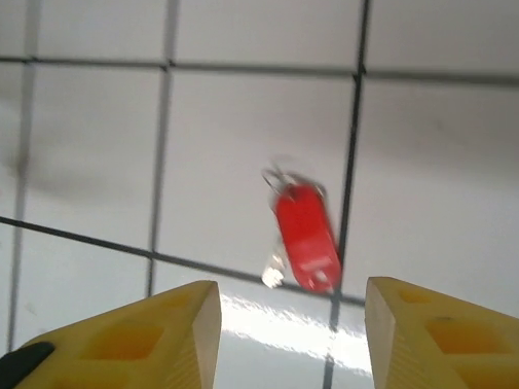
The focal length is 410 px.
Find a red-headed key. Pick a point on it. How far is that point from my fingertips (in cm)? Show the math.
Where the fingertips would meet: pixel (292, 299), depth ~ 9.3 cm
Red-headed key: pixel (300, 212), depth ~ 18.3 cm
Forward = object depth - fingertip depth = 18.3 - 9.3 = 9.0 cm
Right of the fingertips ~ 0.6 cm
Down from the fingertips ~ -0.6 cm
Distance = sqrt(forward**2 + right**2 + down**2) = sqrt(9.0**2 + 0.6**2 + (-0.6)**2) = 9.0 cm
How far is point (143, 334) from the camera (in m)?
0.07
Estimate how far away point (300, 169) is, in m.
0.19
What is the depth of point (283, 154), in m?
0.19
